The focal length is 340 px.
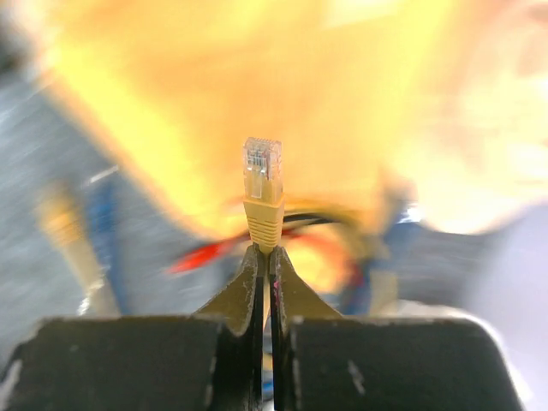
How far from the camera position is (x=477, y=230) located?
0.377 metres

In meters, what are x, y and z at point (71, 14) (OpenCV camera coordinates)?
(-0.113, -0.107, 0.186)

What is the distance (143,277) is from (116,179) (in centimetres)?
7.7

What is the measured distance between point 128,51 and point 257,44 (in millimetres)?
86

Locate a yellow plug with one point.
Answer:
[263, 193]

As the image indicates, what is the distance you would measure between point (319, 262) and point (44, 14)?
0.857 ft

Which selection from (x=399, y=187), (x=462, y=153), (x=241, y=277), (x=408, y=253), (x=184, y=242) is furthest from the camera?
(x=408, y=253)

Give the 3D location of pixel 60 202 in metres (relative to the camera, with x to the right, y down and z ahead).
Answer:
(-0.142, -0.003, 0.222)

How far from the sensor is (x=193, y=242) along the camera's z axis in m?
0.262

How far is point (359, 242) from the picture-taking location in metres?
0.318

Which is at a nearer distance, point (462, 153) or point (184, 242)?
point (184, 242)

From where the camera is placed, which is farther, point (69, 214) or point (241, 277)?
point (69, 214)

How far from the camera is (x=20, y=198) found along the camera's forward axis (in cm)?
21.3

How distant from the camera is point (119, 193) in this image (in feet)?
0.769

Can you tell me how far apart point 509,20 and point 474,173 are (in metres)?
0.120

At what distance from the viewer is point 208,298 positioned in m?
0.278

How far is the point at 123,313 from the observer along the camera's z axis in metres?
0.254

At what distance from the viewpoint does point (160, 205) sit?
246 millimetres
